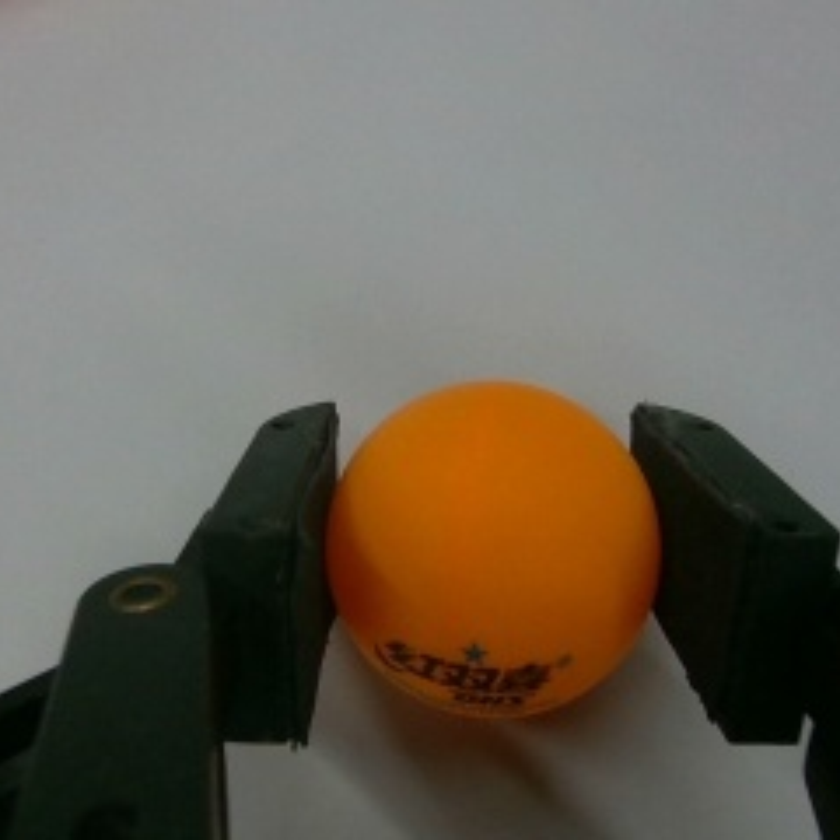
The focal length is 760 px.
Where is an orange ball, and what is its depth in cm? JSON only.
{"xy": [491, 537], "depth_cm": 6.8}
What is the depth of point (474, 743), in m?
0.102
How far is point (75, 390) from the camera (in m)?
0.127
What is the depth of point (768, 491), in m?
0.075
